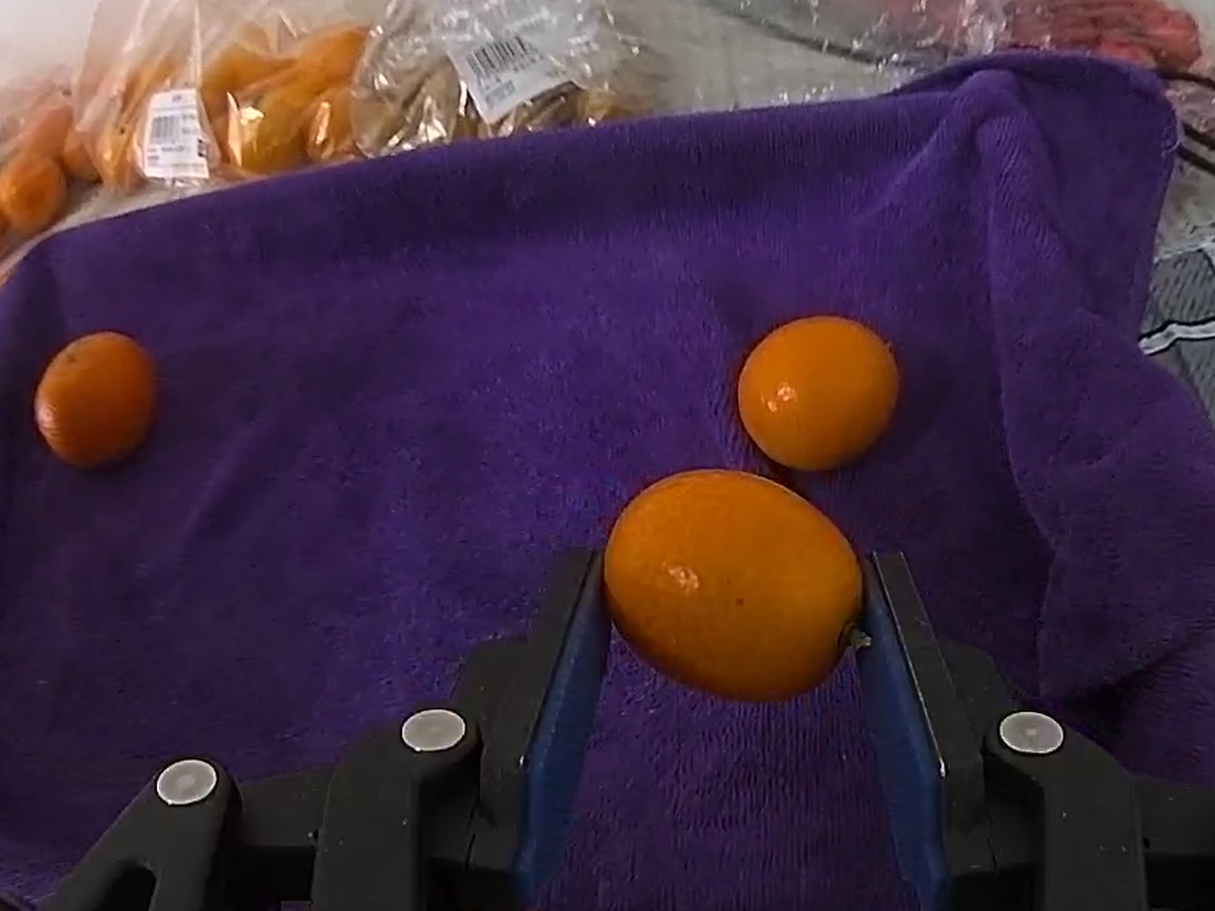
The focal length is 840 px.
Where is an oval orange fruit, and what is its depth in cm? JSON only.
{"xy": [818, 385], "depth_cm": 16.5}
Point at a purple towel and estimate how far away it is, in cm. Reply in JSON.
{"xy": [427, 366], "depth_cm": 21.0}
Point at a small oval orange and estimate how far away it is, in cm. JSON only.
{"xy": [95, 402], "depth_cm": 18.2}
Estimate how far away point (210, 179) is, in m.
0.277
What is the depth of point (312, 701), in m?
0.150
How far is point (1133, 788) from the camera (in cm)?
6.5
